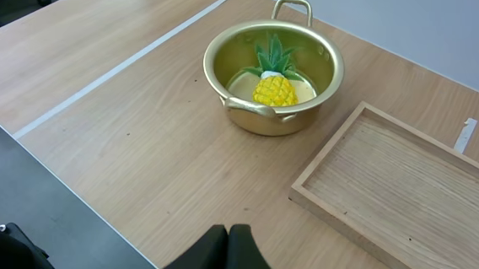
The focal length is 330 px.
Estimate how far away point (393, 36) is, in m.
0.49
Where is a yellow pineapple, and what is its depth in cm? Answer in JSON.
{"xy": [273, 87], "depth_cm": 37.9}
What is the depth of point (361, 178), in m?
0.37
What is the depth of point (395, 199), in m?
0.36
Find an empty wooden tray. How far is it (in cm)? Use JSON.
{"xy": [433, 215], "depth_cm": 34.7}
